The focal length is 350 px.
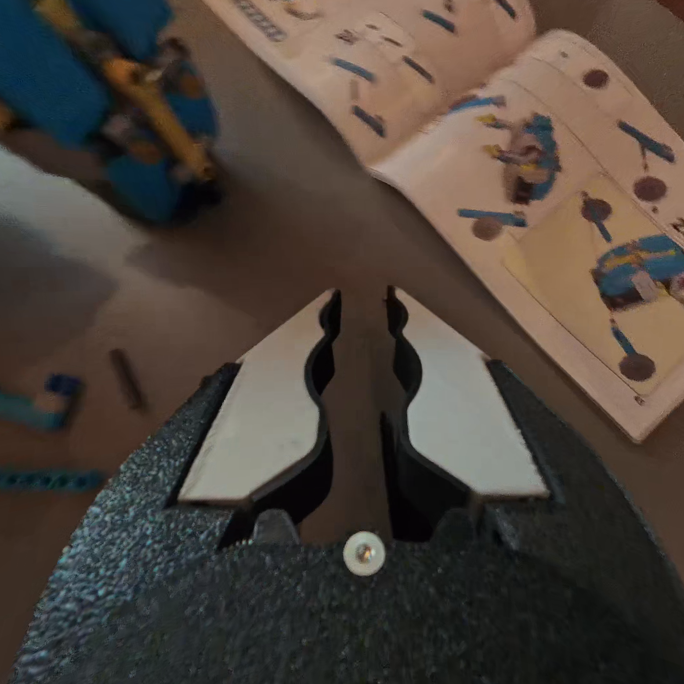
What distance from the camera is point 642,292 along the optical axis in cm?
15.6

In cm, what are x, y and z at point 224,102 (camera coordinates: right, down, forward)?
(-6.8, -14.2, 20.9)

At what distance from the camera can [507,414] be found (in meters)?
0.077

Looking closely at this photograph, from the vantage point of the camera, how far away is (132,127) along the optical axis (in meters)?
0.128

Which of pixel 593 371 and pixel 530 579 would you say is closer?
pixel 530 579

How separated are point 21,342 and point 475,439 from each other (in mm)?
225

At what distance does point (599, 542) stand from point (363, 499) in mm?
115

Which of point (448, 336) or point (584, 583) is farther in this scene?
point (448, 336)

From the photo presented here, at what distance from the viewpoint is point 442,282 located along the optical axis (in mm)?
173

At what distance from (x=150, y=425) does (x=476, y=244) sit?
0.178 meters

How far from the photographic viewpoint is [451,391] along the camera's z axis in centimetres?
8.4

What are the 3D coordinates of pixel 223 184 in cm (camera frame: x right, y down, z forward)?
(-6.5, -8.8, 19.8)

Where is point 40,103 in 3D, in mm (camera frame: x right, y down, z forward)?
(-89, -71, 110)

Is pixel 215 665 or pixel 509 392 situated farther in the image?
pixel 509 392

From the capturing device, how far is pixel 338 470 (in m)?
0.163

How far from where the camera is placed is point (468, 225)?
6.49 inches

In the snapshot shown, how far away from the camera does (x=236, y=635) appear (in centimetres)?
4.7

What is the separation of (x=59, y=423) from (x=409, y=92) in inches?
9.42

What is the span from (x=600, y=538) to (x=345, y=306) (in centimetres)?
13.7

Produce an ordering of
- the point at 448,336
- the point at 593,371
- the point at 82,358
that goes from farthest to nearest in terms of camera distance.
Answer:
the point at 82,358, the point at 593,371, the point at 448,336

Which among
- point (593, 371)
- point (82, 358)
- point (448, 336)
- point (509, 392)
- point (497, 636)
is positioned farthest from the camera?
point (82, 358)

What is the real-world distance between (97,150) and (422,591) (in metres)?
0.167

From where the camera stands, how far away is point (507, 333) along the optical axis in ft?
0.538
